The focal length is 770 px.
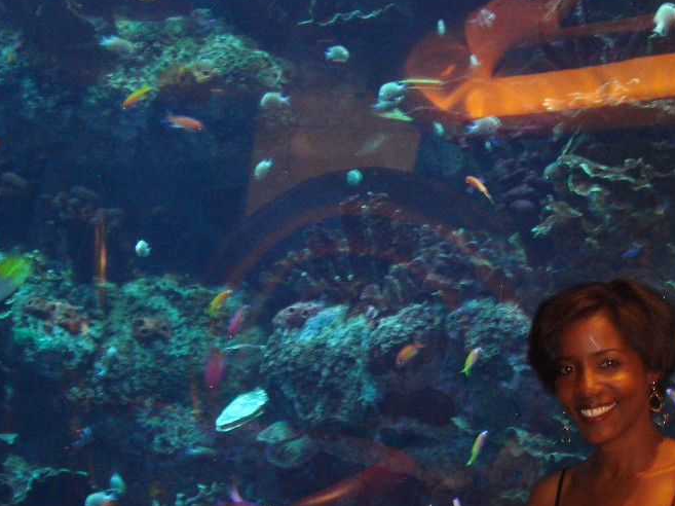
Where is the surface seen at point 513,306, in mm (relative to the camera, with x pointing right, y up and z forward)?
(858, -264, 3750)

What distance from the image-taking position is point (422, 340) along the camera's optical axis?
12.4ft

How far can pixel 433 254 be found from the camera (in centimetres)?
385

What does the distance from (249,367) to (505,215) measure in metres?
1.52

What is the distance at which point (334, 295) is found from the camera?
391 centimetres

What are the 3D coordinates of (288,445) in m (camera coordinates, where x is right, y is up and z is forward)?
(-0.25, -0.97, 3.84)

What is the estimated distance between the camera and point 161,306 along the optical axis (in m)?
4.18

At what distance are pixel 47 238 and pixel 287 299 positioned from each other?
144 cm

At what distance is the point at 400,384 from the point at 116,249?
1742 millimetres

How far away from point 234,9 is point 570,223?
2152mm

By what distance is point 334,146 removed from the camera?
396 cm

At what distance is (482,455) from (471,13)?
2190mm

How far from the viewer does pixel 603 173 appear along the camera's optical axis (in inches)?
145

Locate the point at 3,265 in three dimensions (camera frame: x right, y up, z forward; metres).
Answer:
(-1.84, -0.07, 4.24)

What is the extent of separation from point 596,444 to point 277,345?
256 centimetres

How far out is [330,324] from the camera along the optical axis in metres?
3.92

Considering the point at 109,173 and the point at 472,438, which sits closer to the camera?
the point at 472,438

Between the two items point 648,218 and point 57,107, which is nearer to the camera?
point 648,218

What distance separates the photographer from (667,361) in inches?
63.8

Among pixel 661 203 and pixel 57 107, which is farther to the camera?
pixel 57 107

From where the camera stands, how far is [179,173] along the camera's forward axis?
432 centimetres
